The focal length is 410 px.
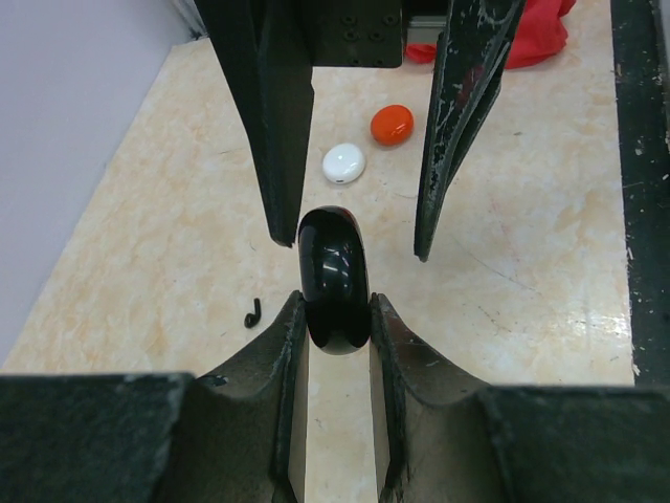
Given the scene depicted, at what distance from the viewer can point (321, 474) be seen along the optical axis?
331 millimetres

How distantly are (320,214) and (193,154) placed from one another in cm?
52.5

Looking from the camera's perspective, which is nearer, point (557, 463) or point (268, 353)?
point (557, 463)

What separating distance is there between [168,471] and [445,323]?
1.100 ft

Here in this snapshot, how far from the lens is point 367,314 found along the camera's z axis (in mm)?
123

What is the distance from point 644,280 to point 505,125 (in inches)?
7.69

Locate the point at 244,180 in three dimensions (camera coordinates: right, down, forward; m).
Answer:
(-0.123, -0.092, 0.525)

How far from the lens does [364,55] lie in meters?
0.161

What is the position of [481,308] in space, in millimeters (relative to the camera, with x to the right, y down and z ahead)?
(118, 47, 343)

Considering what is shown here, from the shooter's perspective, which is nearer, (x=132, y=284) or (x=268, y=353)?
(x=268, y=353)

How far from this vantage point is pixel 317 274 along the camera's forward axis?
4.56 inches

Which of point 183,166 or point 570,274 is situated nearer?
point 570,274

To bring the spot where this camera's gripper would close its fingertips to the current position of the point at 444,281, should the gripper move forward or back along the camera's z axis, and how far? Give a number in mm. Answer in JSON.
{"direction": "forward", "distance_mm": 217}

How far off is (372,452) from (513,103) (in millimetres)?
365

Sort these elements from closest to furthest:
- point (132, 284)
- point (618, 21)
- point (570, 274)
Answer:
point (570, 274) → point (618, 21) → point (132, 284)

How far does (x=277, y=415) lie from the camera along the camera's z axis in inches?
2.70

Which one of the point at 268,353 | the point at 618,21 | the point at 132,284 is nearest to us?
the point at 268,353

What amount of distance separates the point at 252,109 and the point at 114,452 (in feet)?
0.369

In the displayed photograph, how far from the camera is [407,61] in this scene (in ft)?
1.681

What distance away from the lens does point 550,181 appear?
0.372 meters

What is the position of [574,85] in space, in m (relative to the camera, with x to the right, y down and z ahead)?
(0.236, -0.168, 0.408)

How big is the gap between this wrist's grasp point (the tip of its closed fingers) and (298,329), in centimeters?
3.9

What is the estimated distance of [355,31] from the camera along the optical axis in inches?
5.90

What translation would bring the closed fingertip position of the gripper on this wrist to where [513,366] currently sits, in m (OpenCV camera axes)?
(0.133, 0.069, 0.166)

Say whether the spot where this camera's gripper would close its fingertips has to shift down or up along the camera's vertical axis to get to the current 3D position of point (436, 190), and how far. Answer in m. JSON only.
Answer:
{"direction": "up", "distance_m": 0.038}

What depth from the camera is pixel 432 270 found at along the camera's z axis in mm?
374

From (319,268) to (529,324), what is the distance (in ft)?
0.870
